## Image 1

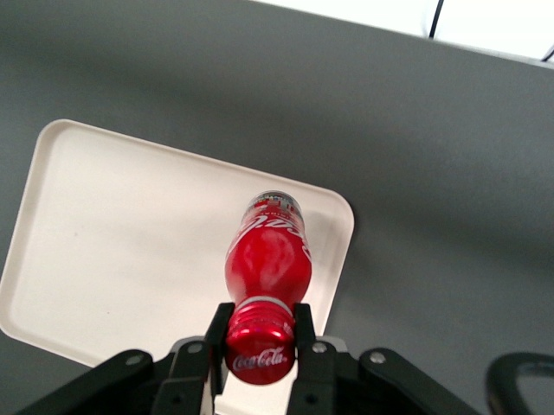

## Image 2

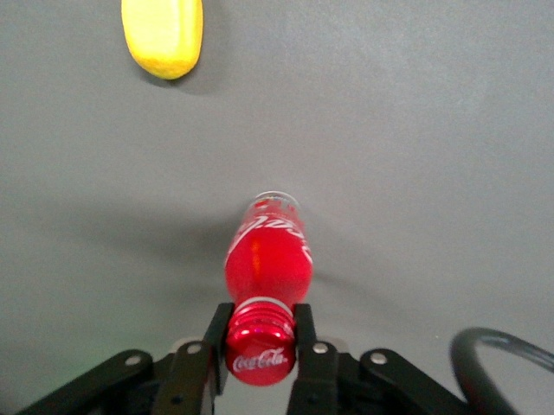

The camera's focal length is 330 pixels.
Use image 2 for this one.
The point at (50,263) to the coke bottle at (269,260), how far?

It's about 24.9 centimeters.

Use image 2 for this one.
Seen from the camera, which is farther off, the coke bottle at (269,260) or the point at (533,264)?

The point at (533,264).

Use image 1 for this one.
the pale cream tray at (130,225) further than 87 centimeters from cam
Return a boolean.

False

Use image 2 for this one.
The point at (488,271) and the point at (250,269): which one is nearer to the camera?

Going with the point at (250,269).

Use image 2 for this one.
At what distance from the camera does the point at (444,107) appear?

It's 27.8 centimeters away.

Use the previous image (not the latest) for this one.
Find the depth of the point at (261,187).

I'd say 36.6 centimeters.

